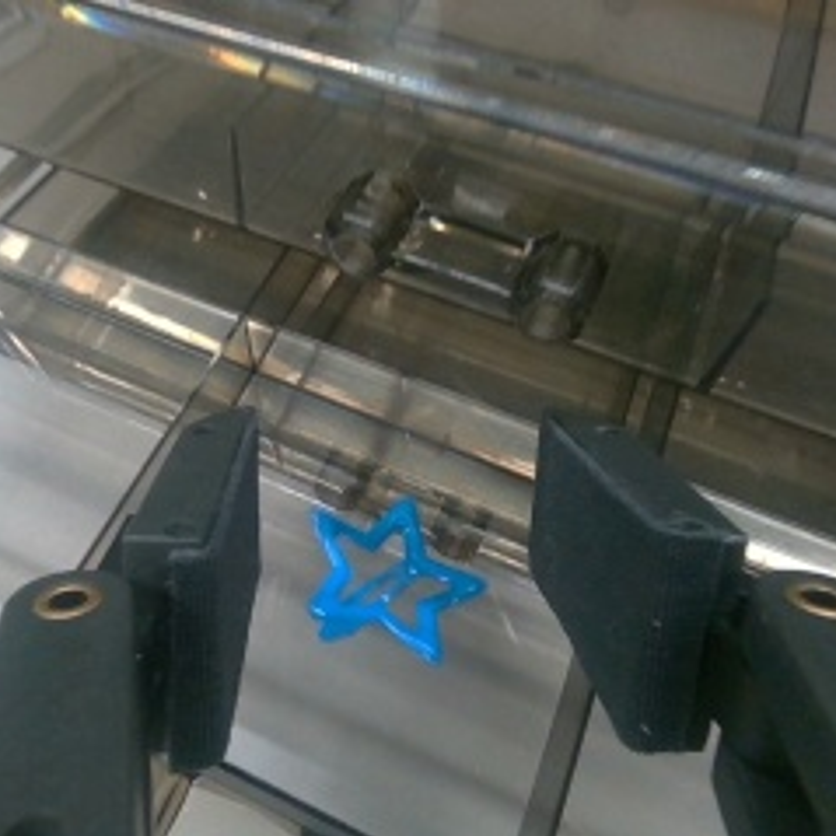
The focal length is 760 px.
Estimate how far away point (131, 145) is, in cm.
11.2
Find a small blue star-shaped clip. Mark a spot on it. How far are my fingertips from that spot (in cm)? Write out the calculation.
Where the fingertips would meet: pixel (376, 477), depth: about 11.2 cm
Small blue star-shaped clip: pixel (348, 613), depth: about 15.6 cm
Forward = object depth - fingertip depth = 15.6 - 11.2 = 4.4 cm
Right of the fingertips: about -0.2 cm
Down from the fingertips: about 3.1 cm
Total distance = sqrt(forward^2 + right^2 + down^2) = sqrt(4.4^2 + (-0.2)^2 + 3.1^2) = 5.4 cm
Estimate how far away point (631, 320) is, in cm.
9.6
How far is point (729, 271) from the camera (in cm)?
8.5
